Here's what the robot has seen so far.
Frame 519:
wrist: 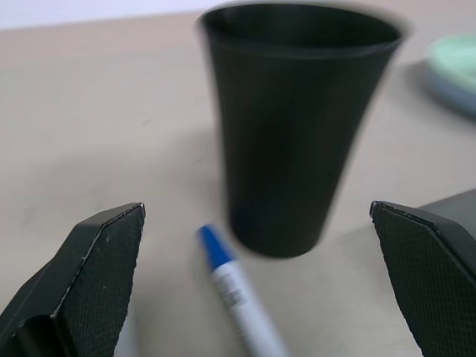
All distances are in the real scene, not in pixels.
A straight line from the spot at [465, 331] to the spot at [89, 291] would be 7cm long.
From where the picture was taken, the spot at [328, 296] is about 17cm away.
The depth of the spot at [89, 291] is 6cm.
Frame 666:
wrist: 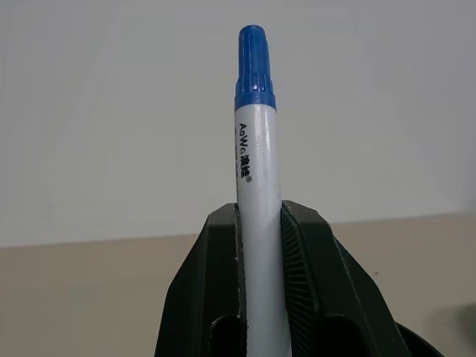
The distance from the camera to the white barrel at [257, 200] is 9cm.
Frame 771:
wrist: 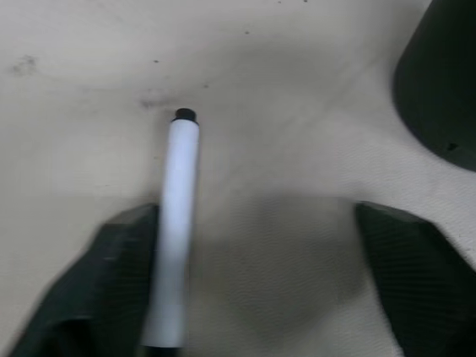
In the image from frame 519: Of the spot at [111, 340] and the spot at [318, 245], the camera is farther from the spot at [318, 245].
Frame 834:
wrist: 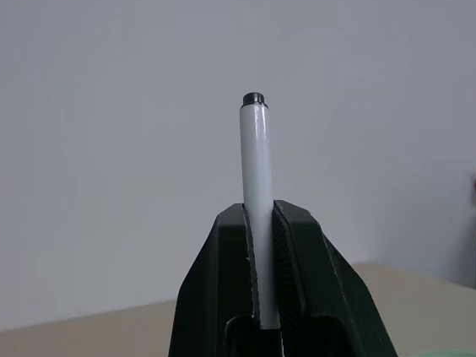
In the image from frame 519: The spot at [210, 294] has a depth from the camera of 16cm.
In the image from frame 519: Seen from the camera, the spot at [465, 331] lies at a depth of 6cm.
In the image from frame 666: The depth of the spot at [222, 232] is 7cm.
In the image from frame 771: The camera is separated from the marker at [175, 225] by 9cm.
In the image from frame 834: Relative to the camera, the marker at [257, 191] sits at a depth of 9cm.
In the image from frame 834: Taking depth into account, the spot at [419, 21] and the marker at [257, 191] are 101cm apart.
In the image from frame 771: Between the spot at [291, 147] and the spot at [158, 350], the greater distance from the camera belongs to the spot at [291, 147].
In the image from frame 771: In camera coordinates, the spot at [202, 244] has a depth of 10cm.
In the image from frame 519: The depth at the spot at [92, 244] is 7cm.
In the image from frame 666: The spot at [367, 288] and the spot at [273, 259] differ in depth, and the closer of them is the spot at [367, 288].
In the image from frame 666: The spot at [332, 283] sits 6cm from the camera.
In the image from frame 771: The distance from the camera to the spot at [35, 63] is 12cm.
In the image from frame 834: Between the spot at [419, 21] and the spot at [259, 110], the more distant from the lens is the spot at [419, 21].
